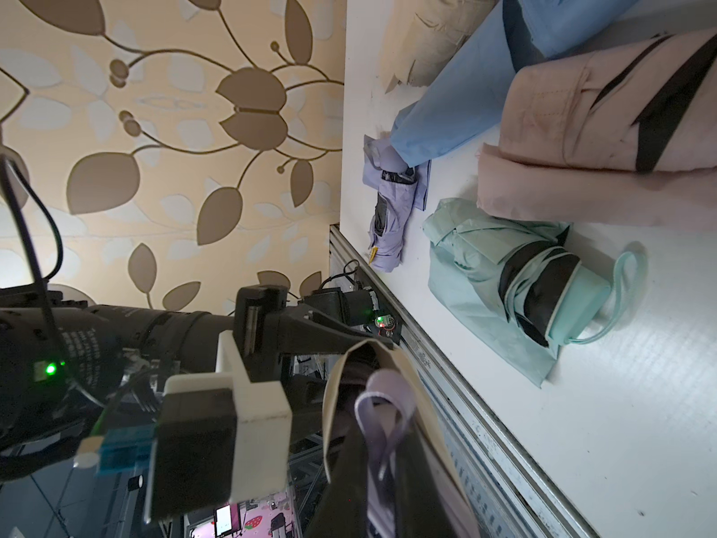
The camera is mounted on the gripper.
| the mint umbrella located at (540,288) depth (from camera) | 22 cm |
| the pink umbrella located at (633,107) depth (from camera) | 16 cm |
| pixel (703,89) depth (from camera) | 14 cm |
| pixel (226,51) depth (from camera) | 60 cm |
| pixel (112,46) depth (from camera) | 55 cm |
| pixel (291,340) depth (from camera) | 21 cm |
